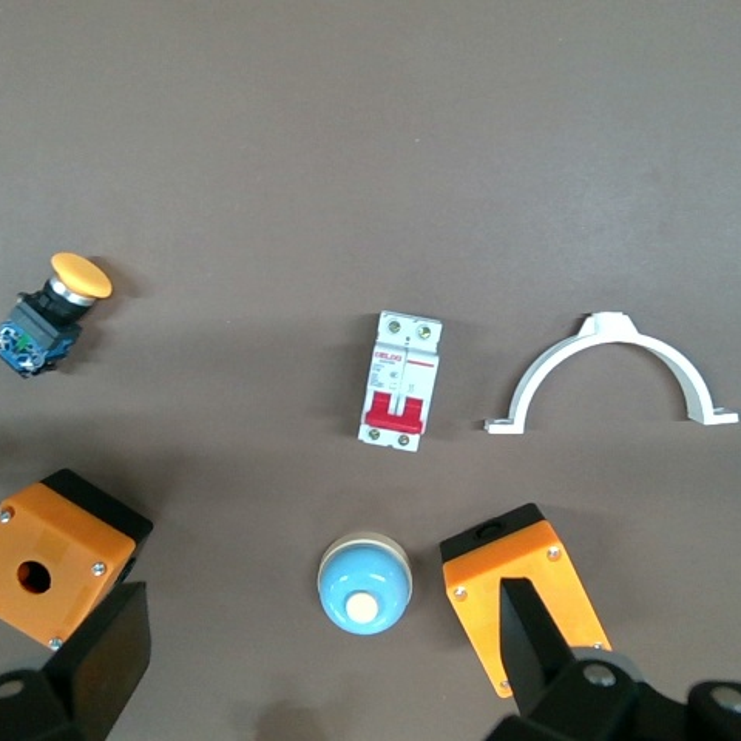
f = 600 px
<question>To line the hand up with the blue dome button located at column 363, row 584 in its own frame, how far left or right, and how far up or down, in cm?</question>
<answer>Shift 1.3 centimeters right and 9.5 centimeters down.</answer>
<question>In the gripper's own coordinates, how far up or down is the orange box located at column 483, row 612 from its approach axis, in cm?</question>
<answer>You'd move 9.9 centimeters down.</answer>
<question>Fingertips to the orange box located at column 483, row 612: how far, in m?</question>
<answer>Looks like 0.212 meters.</answer>
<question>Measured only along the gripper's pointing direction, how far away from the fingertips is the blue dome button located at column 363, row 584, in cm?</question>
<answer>Around 19.8 centimeters to go.</answer>
